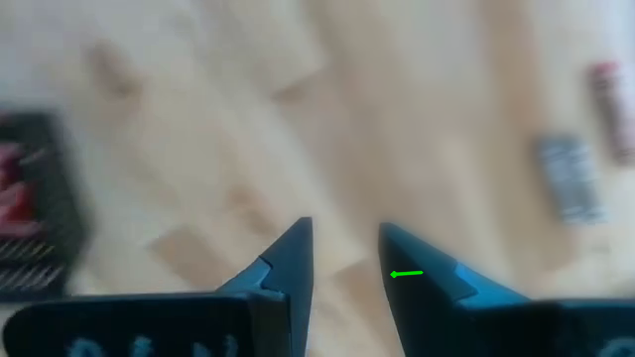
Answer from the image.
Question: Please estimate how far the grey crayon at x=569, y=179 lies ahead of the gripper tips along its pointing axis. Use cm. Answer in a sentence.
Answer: Depth-wise, along the approach, the grey crayon at x=569, y=179 lies in front of the fingers by 13.7 cm.

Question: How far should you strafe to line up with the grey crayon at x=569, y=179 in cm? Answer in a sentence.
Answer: The side offset from the fingertips to the grey crayon at x=569, y=179 works out to 18.0 cm right.

